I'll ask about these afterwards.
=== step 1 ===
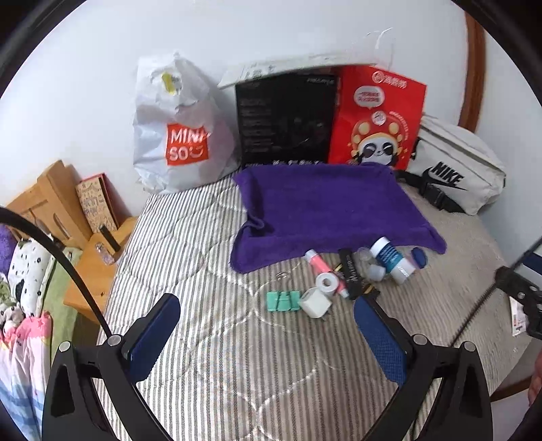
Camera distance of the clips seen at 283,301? about 25 centimeters
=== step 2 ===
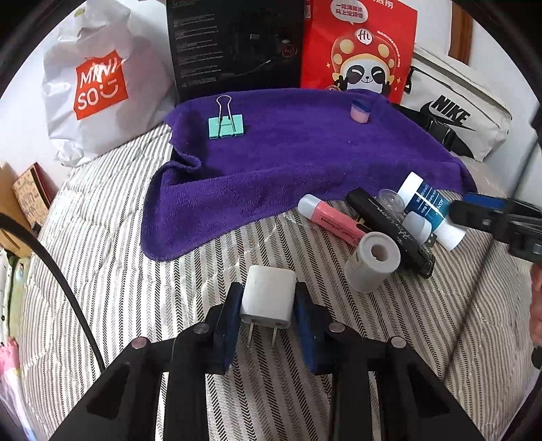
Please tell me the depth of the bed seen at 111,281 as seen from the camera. about 13 centimeters
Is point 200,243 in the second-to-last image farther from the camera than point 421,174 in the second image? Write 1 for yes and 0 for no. 1
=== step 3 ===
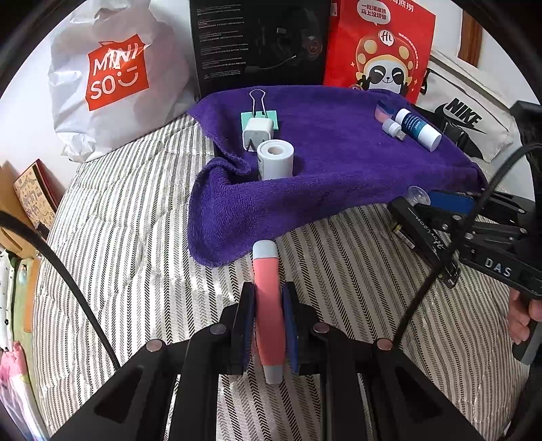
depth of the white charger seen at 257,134 about 18 centimeters
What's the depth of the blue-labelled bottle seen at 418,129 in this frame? about 21 centimeters
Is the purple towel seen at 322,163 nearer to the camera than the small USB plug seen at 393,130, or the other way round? the purple towel
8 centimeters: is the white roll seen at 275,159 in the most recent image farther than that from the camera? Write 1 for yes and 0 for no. 1
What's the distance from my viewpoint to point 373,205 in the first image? about 38 centimeters
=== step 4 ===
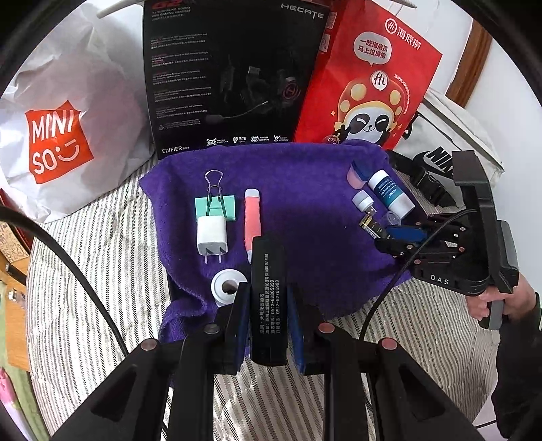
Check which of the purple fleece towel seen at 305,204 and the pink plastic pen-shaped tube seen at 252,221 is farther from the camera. the purple fleece towel
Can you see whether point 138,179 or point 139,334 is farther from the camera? point 138,179
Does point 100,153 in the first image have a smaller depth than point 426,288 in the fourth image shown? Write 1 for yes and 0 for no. 0
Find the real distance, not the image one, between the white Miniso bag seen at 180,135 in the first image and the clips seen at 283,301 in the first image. about 34 centimeters
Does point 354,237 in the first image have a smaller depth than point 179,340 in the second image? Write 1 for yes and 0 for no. 0
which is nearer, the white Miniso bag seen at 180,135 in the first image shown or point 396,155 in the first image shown the white Miniso bag seen at 180,135 in the first image shown
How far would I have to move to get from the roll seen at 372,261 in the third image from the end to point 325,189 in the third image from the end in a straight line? about 7 centimeters
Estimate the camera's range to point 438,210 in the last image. about 32 centimeters
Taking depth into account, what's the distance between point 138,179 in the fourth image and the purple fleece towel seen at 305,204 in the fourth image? about 22 centimeters
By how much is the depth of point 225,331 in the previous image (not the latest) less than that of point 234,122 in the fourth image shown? 17 centimeters
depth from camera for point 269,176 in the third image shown about 16 centimeters
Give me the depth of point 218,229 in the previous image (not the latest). about 13 centimeters
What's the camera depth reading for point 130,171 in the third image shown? about 20 centimeters
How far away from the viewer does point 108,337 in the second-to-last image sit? about 10 centimeters
